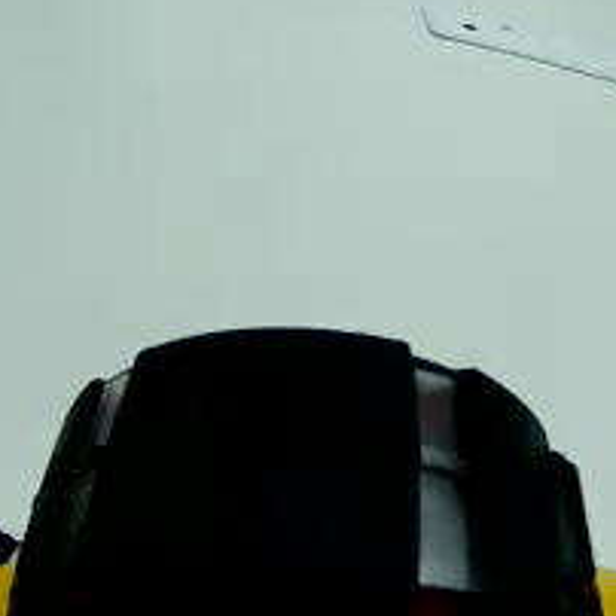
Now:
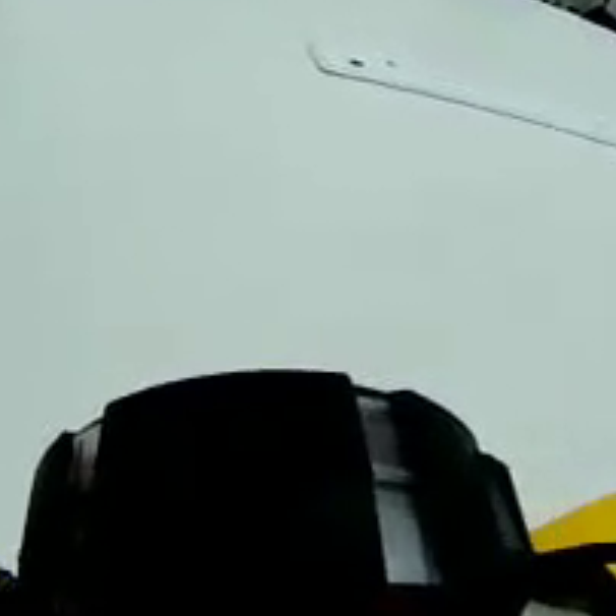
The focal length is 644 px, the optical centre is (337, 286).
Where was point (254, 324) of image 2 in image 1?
[330, 298]
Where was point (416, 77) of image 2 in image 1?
[530, 48]
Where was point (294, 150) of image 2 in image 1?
[393, 119]
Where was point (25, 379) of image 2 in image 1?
[81, 345]
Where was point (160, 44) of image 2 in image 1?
[261, 10]
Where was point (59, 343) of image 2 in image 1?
[121, 309]
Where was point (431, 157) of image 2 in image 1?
[541, 129]
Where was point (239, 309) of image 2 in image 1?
[316, 282]
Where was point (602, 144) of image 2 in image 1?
out of view
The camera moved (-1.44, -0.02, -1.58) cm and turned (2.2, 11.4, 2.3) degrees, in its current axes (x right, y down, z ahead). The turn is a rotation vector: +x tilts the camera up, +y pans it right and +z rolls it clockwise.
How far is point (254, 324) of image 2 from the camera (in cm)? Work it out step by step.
In image 1: (330, 298)
Lens distortion: small
Without the rotation = (330, 298) rotated by (-2.2, -11.4, -2.3) degrees = (201, 326)
Parallax in x = 201 − 254 = -53 px
Pixels from centre = 201 − 337 = -136 px
Depth = (focal length × move right − pixels from centre × move ahead) / parallax = (644 × (-1.44) − (-136) × (-1.58)) / (-53) = (-927.36 − 214.88) / (-53) = -1142.24 / (-53) = 21.6 cm
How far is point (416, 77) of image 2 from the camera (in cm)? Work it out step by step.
In image 1: (530, 48)
Lens distortion: too large to triangulate
Depth by eye ≈ 46.1 cm
